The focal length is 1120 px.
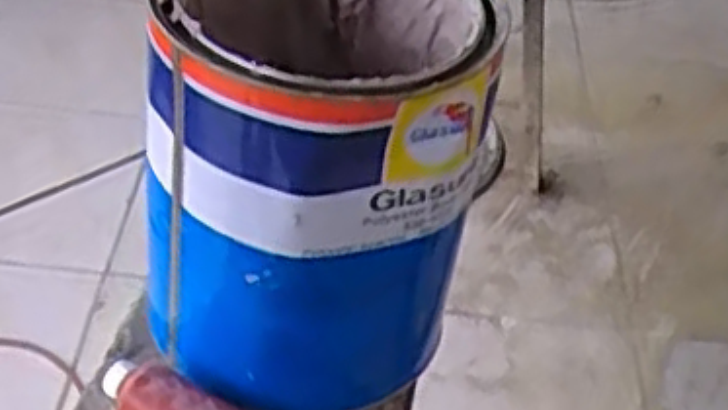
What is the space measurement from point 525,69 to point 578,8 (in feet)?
1.952

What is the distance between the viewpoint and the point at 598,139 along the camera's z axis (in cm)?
161.5

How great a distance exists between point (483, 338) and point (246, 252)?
2.675ft

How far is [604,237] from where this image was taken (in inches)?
57.43

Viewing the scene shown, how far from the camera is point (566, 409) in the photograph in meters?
1.236

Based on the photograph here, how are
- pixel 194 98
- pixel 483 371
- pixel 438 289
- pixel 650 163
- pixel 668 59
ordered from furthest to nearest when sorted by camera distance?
pixel 668 59
pixel 650 163
pixel 483 371
pixel 438 289
pixel 194 98

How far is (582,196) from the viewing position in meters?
1.510

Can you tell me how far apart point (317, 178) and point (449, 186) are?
71mm

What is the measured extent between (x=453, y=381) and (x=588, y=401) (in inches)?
5.84

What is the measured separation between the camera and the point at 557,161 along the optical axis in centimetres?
155.5

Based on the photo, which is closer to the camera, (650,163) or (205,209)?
(205,209)

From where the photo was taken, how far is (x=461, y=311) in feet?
4.299

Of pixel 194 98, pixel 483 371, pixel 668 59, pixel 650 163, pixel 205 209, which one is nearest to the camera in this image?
pixel 194 98

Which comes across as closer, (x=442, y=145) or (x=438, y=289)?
(x=442, y=145)

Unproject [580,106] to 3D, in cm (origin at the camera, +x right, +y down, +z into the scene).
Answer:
(33.0, -15.0, 170.5)

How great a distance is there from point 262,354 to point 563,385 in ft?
2.490

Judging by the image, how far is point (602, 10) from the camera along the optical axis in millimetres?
1953

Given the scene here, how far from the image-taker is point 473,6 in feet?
1.732

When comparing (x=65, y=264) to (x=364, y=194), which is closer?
(x=364, y=194)

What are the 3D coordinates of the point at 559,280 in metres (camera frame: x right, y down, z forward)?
(0.241, 0.092, 1.394)

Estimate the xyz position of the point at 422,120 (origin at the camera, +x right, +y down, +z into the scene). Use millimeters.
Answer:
(25, -36, 472)

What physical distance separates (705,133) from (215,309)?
1.271 metres

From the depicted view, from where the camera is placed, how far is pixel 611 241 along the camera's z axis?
145.2 cm
